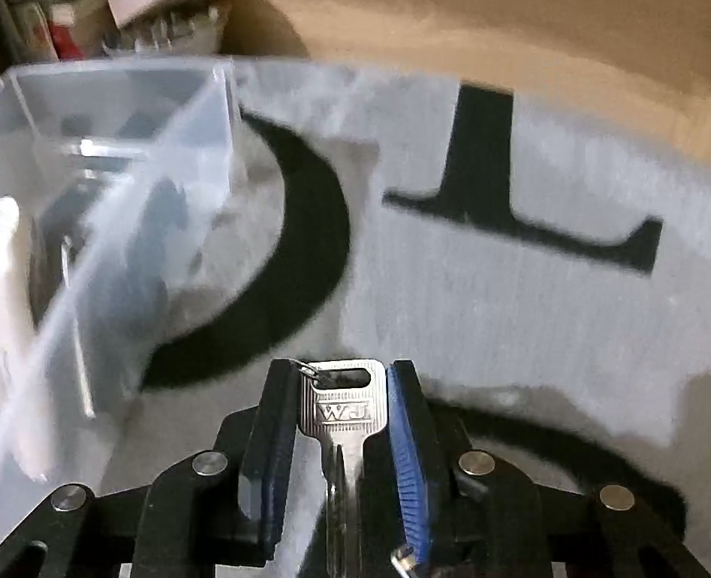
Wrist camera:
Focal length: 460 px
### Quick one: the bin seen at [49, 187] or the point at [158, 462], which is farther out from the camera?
The bin seen at [49, 187].

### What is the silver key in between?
The two fingers of my gripper.

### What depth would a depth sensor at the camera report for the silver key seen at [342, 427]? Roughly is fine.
About 12 cm.

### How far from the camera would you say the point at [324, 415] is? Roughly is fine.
About 12 cm.

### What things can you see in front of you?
I see a silver key, a clear plastic bin, a grey cloth with black lettering, and my gripper's fingers.

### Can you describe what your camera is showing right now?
My black gripper is holding a silver key above a grey cloth printed with large black letters, with a clear plastic bin off to the left.

